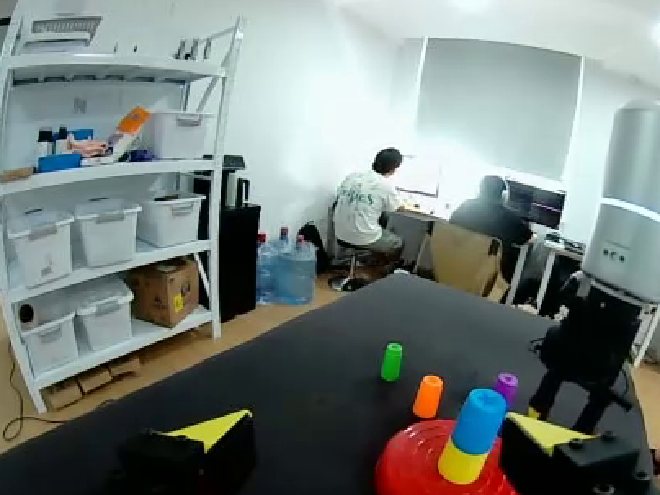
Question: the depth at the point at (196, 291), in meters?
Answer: Approximately 1.733 meters.

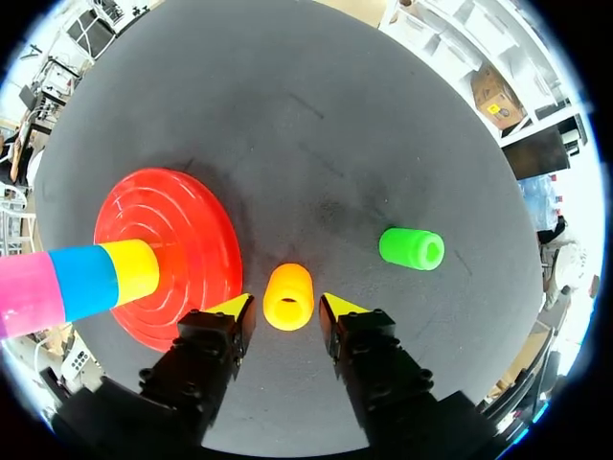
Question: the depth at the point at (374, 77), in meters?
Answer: Approximately 0.151 meters.

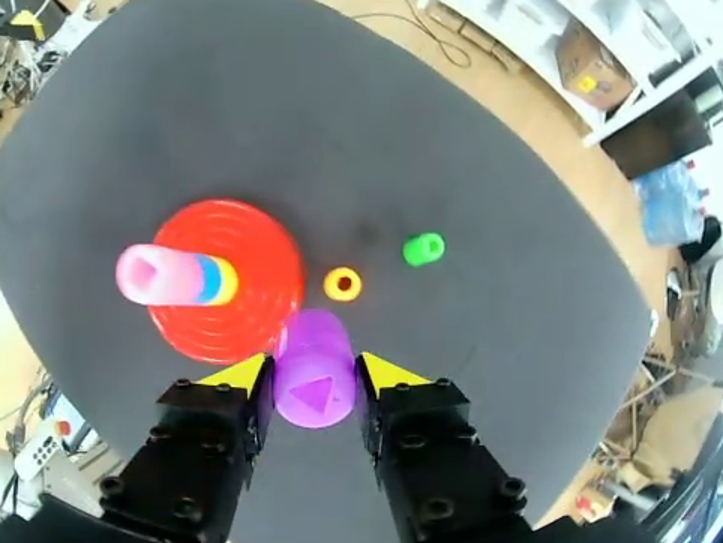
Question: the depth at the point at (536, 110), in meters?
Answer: Approximately 1.183 meters.

